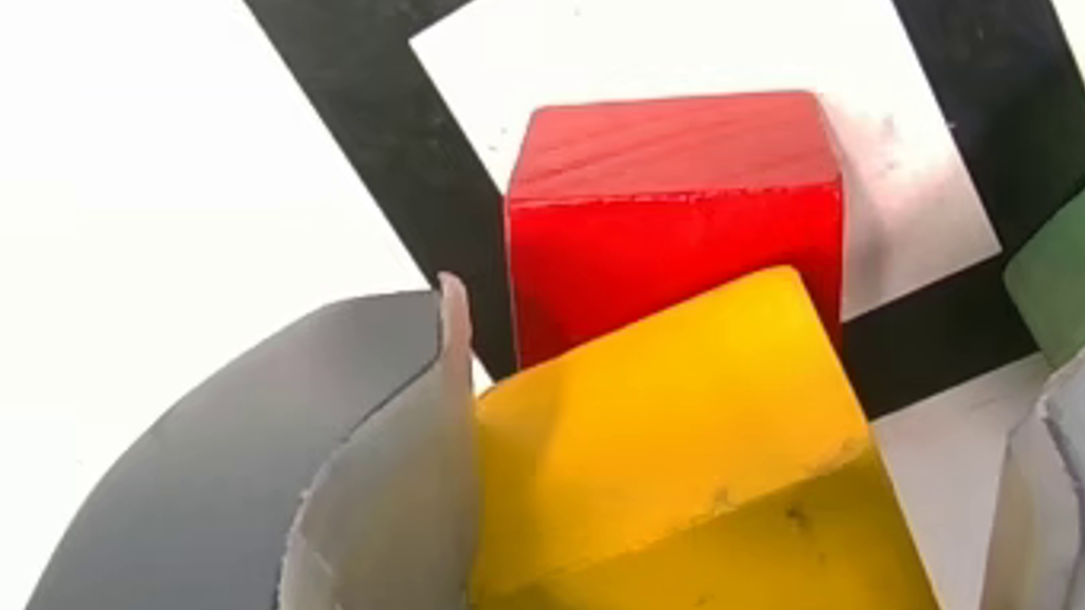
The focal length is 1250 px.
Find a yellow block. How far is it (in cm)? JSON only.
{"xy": [700, 598], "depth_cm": 11.2}
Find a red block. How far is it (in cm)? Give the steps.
Position in the image: (646, 202)
Edge pixels: (507, 239), (841, 211)
Span in the image = √((841 - 507)² + (239 - 211)²) = 335 px
Actual span ≈ 3.9 cm
Distance = focal length × actual span / span in the image = 1250 × 3.9 / 335 = 14.6 cm
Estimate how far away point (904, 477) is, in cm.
20.6
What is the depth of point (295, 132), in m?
0.190
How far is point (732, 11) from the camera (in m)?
0.172
